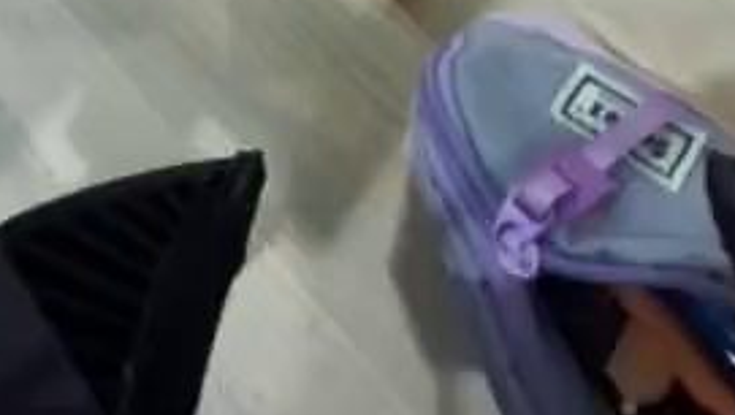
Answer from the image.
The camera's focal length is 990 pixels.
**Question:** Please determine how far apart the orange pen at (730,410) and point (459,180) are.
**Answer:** 10.1 centimetres

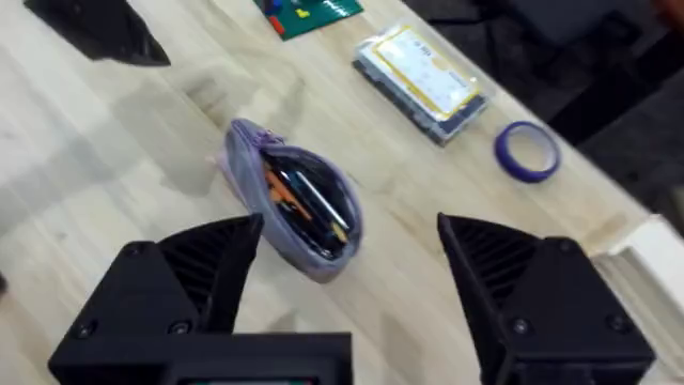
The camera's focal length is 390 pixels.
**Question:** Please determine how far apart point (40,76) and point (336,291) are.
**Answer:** 48.3 centimetres

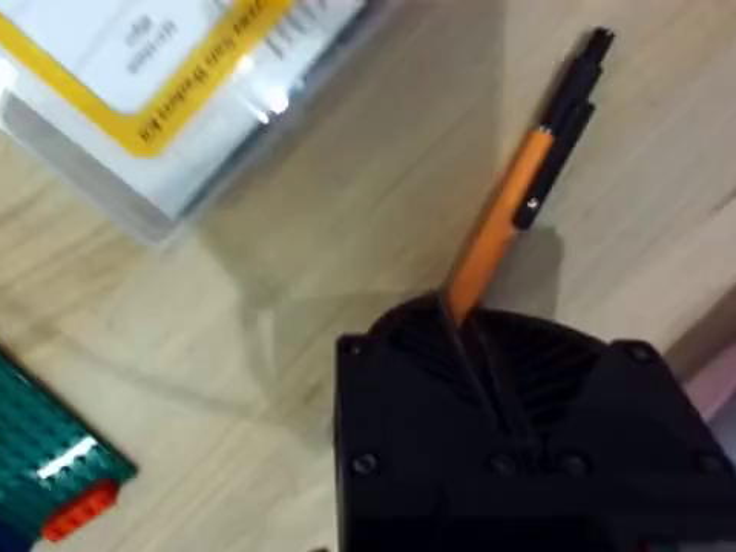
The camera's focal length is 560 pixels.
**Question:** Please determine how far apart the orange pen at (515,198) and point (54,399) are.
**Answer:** 18.4 centimetres

